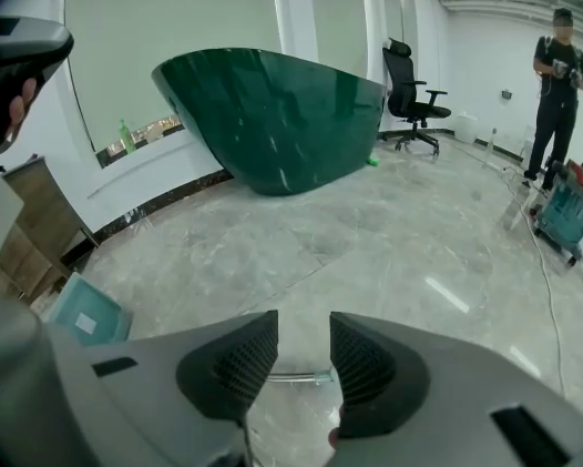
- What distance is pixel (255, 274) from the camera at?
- 51.4 cm
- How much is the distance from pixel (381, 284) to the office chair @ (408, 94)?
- 173.1 cm
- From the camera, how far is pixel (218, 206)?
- 90.4 cm
